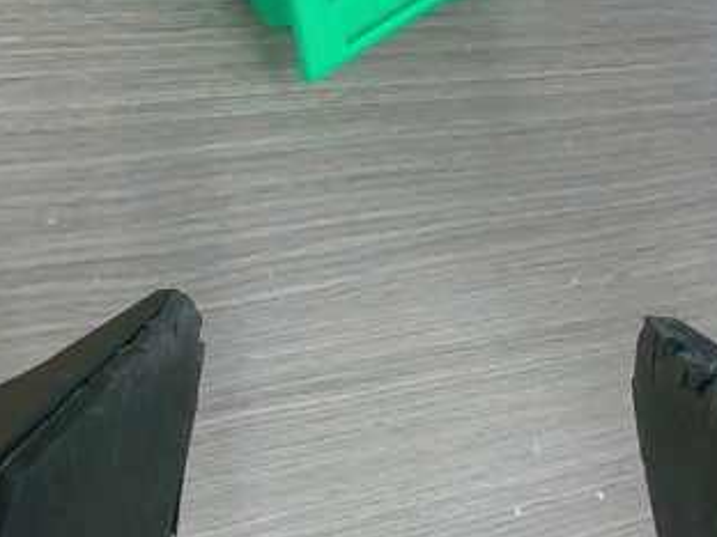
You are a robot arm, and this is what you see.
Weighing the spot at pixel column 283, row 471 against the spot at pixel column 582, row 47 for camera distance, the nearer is the spot at pixel column 283, row 471.
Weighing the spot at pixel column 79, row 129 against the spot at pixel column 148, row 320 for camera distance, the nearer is the spot at pixel column 148, row 320.
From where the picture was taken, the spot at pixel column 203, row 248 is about 32.4 centimetres away.
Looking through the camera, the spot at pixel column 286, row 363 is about 32.9 centimetres away.
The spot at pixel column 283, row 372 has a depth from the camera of 32.8 centimetres.
